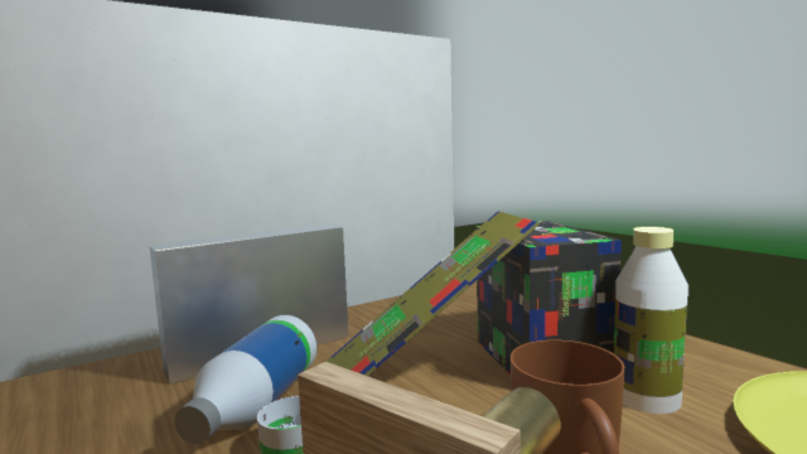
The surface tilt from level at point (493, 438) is 0 deg.
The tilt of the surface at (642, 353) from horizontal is 90 deg.
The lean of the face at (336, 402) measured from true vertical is 0 deg.
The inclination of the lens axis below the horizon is 9 deg.
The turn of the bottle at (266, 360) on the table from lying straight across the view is 77 deg.
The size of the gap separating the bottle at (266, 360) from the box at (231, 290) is 1.1 inches.
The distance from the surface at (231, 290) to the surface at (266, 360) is 5.1 inches.
